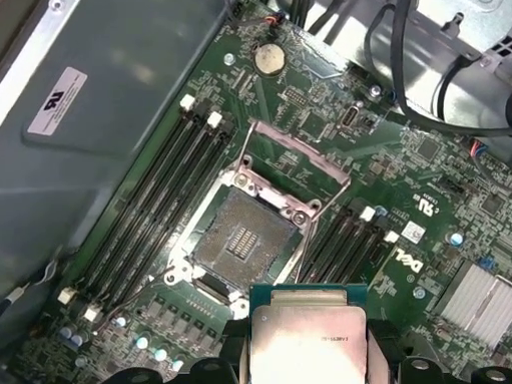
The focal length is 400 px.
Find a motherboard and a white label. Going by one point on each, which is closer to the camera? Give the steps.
Motherboard: pixel (283, 170), depth ≈ 27.1 cm
White label: pixel (47, 120), depth ≈ 15.9 cm
Comparison: 15.9 < 27.1
Closer: white label
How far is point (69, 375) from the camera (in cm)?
27.2
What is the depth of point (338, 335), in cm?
14.1
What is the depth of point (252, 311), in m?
0.142
